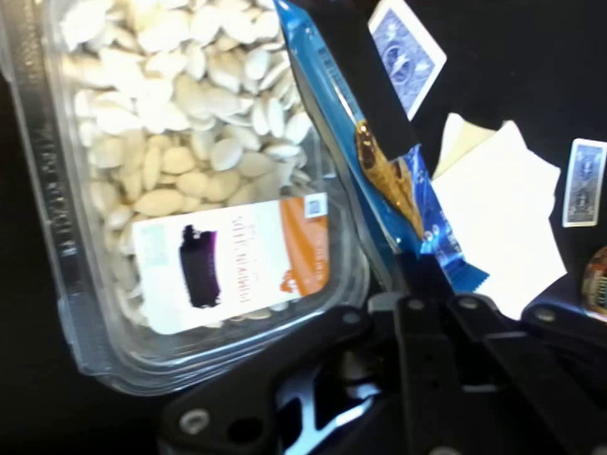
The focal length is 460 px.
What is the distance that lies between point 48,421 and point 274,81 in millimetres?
207

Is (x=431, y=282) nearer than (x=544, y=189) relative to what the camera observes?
Yes

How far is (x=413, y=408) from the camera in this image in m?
0.078

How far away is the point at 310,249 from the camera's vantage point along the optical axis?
232 millimetres

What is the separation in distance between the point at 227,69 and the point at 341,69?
0.079m

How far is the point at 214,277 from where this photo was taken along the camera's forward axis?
20.4cm

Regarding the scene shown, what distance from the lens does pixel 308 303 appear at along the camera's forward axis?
237 millimetres

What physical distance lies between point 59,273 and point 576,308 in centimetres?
49.9

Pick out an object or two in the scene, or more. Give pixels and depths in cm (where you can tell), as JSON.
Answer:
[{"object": "clear bowl", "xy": [43, 182]}, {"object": "bar", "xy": [382, 170], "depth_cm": 15.6}]

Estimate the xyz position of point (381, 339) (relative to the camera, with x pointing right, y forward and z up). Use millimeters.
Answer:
(20, 120, -29)

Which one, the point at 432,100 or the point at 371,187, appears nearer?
the point at 371,187

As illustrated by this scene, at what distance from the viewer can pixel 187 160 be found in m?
0.220

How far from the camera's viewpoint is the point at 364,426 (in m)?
0.086

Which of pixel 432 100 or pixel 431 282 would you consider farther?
pixel 432 100

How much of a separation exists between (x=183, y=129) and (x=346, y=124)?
0.094 meters

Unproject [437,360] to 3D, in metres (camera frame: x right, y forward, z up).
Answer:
(0.027, 0.093, -0.027)

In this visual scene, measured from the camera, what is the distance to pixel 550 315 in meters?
0.115

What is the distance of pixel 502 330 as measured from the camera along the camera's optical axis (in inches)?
4.20
